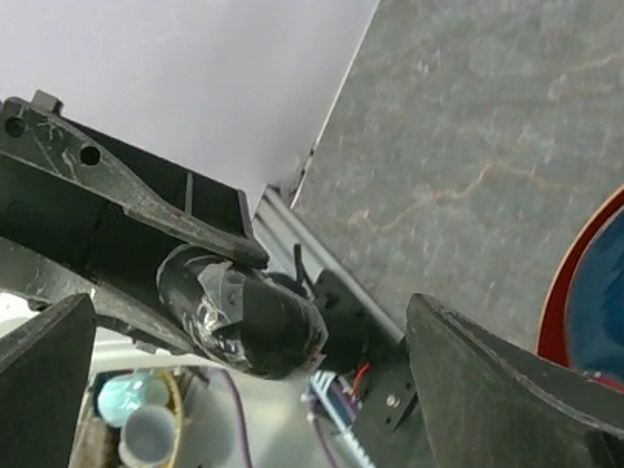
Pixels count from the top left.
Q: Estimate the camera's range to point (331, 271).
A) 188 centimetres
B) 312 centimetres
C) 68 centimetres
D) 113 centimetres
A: C
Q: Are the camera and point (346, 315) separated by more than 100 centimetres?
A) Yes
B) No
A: B
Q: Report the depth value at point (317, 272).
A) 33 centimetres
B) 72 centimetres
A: B
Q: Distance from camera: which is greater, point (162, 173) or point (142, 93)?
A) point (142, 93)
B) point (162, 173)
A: A
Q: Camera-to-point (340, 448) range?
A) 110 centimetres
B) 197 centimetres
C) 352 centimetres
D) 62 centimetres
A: D
